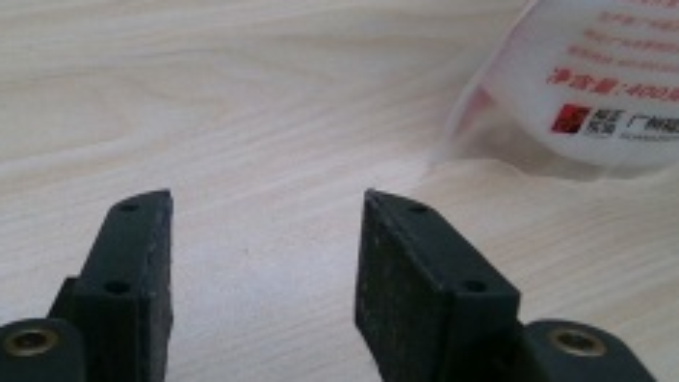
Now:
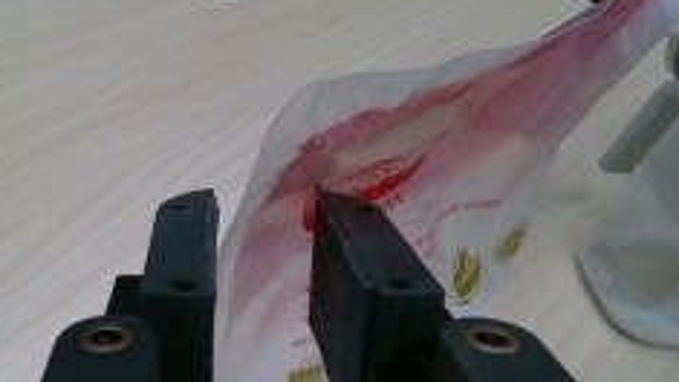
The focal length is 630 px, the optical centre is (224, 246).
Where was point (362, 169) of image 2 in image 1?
moved
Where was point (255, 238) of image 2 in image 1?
moved
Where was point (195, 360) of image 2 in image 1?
on the gripper
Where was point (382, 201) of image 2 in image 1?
moved
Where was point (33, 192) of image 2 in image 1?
out of view
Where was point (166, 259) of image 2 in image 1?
on the gripper
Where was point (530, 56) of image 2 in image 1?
moved
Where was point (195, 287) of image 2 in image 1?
on the gripper
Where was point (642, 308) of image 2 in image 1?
out of view
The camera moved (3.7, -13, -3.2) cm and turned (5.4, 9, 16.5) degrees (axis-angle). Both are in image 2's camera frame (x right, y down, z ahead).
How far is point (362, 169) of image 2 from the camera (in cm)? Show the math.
In image 1: it moved, so can't triangulate
Depth by eye ≈ 11.1 cm
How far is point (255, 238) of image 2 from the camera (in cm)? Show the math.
In image 1: it moved, so can't triangulate
Depth by eye ≈ 11.1 cm
